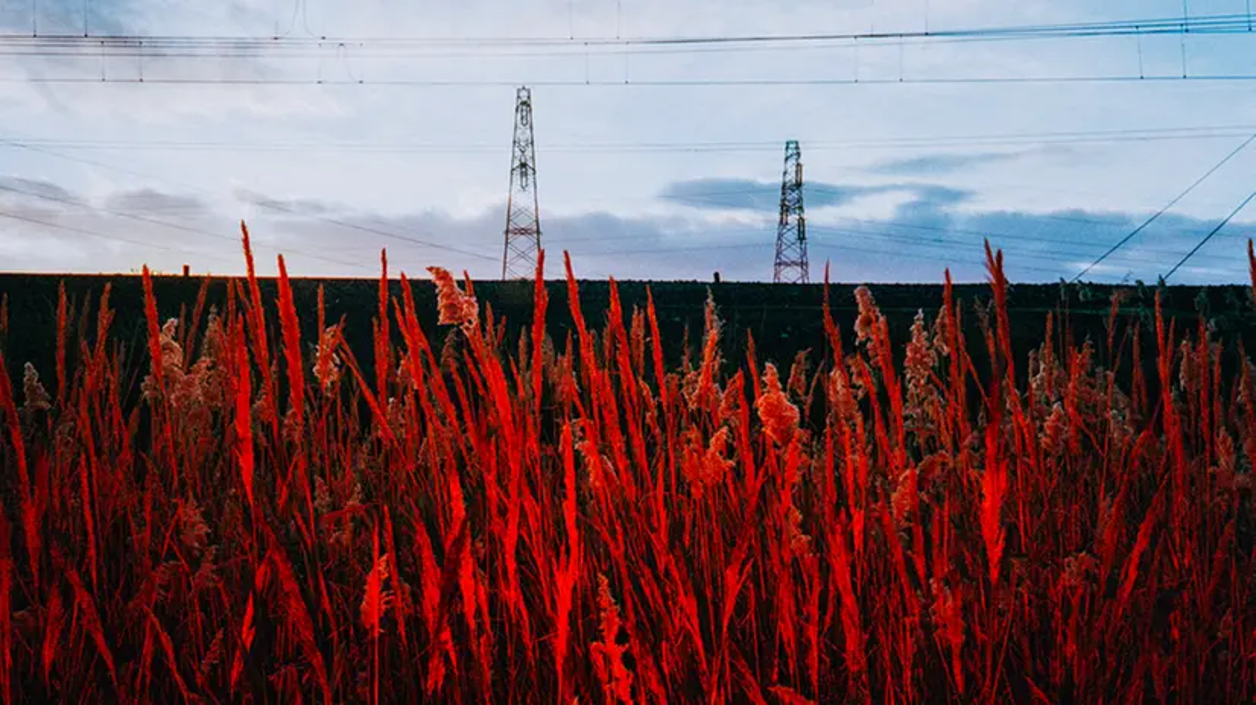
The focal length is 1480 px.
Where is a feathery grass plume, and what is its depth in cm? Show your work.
Location: (244, 414)
Edges: (237, 319), (254, 515)
Span in the image = sqrt((254 - 237)**2 + (515 - 319)**2) = 197 px
Physical span ~ 24.0 cm
Depth = focal length * physical span / span in the image = 1480 * 24.0 / 197 = 180.3 cm
